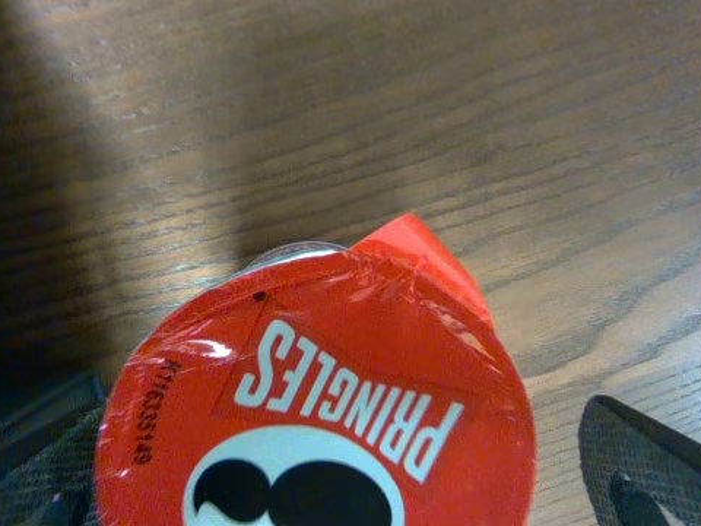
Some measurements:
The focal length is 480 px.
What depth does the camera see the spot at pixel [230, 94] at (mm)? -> In camera coordinates, the spot at pixel [230, 94] has a depth of 166 mm.
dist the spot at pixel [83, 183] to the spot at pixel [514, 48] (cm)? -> The spot at pixel [83, 183] and the spot at pixel [514, 48] are 16.3 cm apart.
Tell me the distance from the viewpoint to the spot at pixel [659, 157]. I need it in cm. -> The spot at pixel [659, 157] sits 18.4 cm from the camera.
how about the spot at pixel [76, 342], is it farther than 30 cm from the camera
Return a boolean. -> False
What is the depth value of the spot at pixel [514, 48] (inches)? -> Relative to the camera, the spot at pixel [514, 48] sits at a depth of 6.9 in.
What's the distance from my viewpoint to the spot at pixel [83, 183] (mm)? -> Seen from the camera, the spot at pixel [83, 183] lies at a depth of 162 mm.
